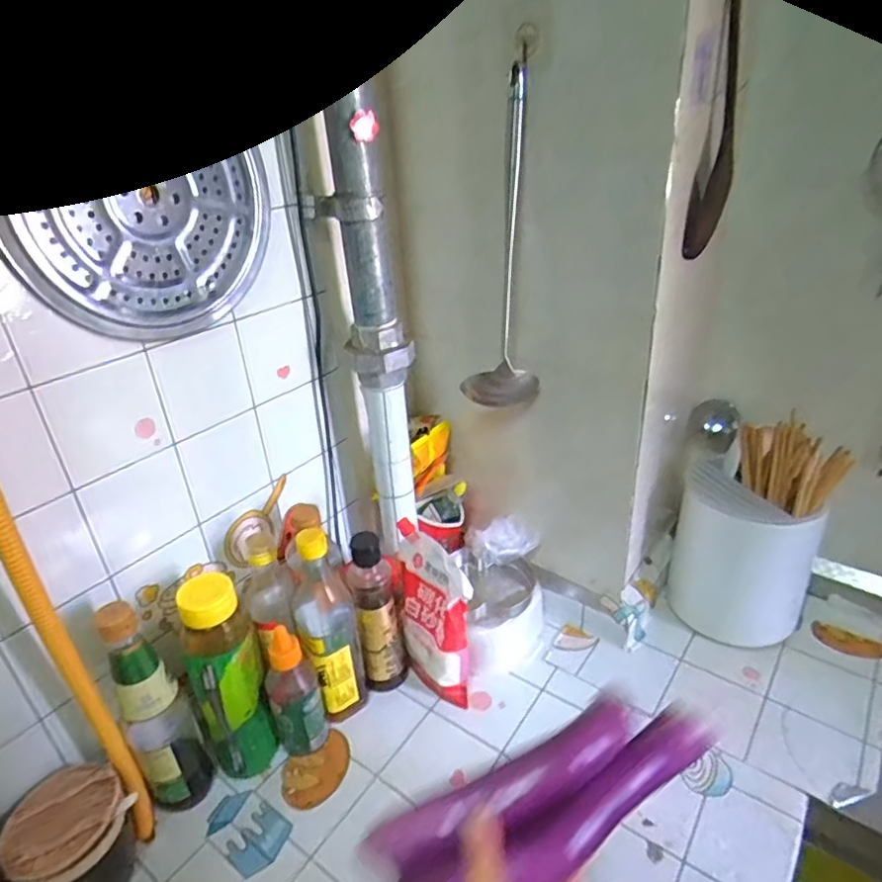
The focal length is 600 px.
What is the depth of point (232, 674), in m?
0.599
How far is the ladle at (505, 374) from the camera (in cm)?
65.9
